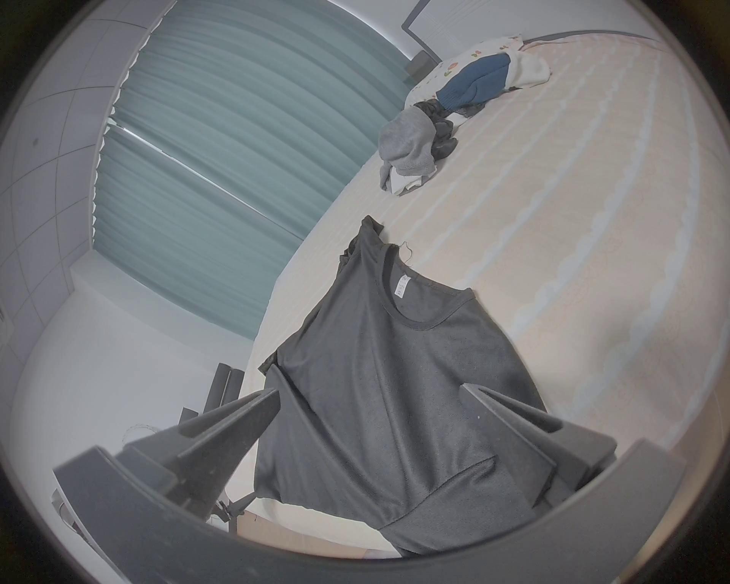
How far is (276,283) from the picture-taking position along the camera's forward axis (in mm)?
1453

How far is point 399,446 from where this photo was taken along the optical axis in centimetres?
15.0

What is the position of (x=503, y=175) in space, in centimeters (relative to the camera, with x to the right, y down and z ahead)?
(19.2, -16.2, 21.1)

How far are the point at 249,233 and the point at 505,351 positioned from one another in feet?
6.301

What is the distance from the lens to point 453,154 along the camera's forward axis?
33.6 cm

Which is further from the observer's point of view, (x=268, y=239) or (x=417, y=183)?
(x=268, y=239)

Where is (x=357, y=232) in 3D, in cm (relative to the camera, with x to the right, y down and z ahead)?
(-2.0, -16.8, 53.7)

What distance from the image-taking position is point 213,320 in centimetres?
212.1

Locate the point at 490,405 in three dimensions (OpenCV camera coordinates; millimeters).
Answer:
(50, 45, 64)

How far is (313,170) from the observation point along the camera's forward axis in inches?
52.97

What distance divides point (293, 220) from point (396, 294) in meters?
1.576

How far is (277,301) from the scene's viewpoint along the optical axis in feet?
3.385

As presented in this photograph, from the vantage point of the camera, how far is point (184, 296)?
6.012ft

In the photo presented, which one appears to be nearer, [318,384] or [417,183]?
[318,384]

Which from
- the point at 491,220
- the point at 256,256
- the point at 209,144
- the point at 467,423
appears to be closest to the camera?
the point at 467,423

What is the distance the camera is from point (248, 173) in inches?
49.83

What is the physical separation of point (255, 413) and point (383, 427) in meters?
0.159

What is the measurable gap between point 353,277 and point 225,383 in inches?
93.51

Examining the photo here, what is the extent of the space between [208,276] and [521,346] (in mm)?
2418

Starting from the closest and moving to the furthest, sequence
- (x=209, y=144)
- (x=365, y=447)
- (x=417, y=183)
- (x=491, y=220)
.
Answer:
(x=365, y=447) → (x=491, y=220) → (x=417, y=183) → (x=209, y=144)

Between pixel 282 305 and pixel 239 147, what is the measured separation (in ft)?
4.337

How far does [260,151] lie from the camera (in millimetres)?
1179

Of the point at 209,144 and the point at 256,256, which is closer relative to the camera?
the point at 209,144
